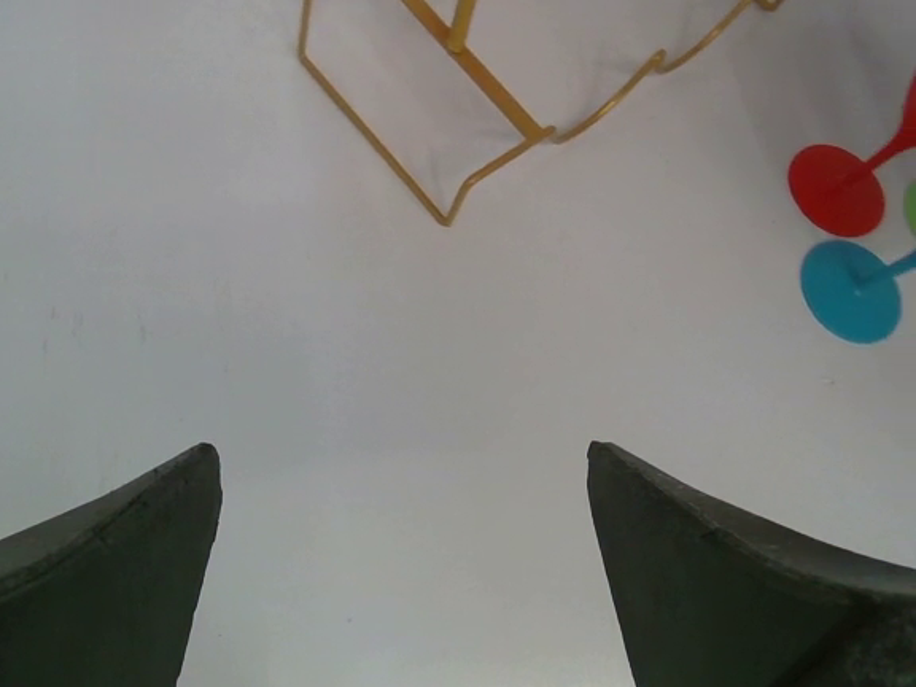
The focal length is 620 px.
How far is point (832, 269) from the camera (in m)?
0.412
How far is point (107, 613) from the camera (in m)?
0.094
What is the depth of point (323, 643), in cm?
29.9
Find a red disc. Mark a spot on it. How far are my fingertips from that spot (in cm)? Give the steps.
Where the fingertips would meet: at (402, 460), depth ≈ 14.9 cm
Red disc: at (837, 191), depth ≈ 43.2 cm
Forward = object depth - fingertip depth = 43.2 - 14.9 = 28.3 cm
Right of the fingertips ≈ 30.2 cm
Down from the fingertips ≈ -15.3 cm
Distance = sqrt(forward^2 + right^2 + down^2) = sqrt(28.3^2 + 30.2^2 + (-15.3)^2) = 44.1 cm
